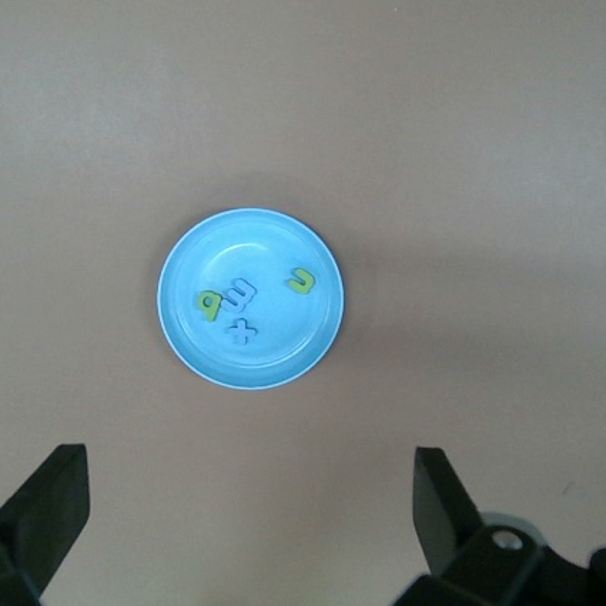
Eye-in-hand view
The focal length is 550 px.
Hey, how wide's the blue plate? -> I'd say 19.9 centimeters.
